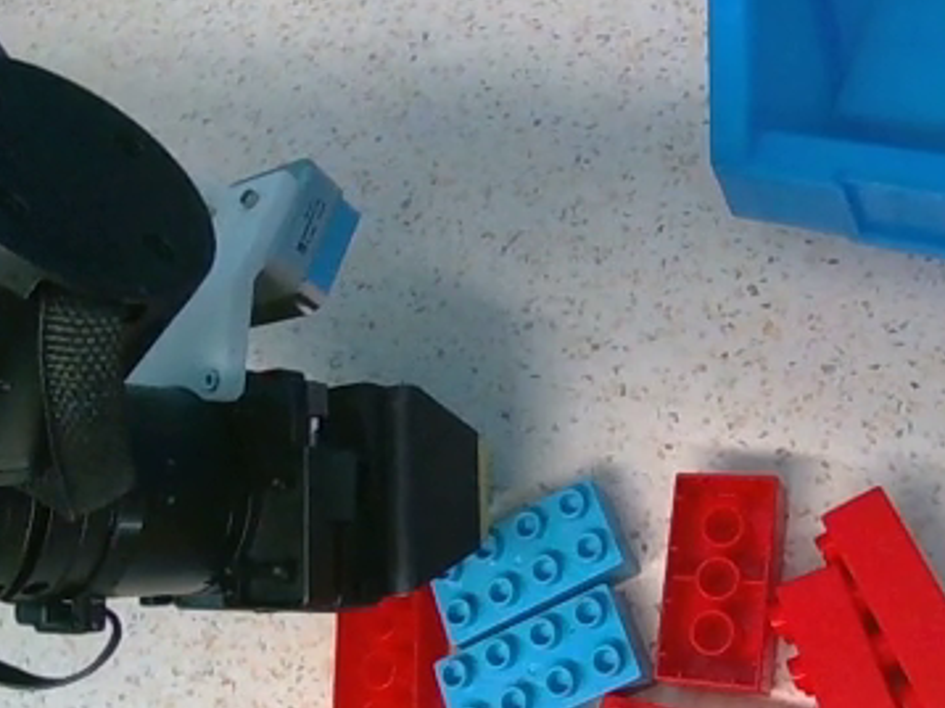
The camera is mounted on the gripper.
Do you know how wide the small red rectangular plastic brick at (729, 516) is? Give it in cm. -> Approximately 3.4cm.
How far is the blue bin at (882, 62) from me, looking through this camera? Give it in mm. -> Approximately 362mm.
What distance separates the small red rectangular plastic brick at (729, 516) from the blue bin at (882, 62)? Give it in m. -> Approximately 0.175m.
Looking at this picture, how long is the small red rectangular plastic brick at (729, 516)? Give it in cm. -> Approximately 6.5cm.
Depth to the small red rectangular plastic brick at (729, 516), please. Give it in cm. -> Approximately 31.3cm.
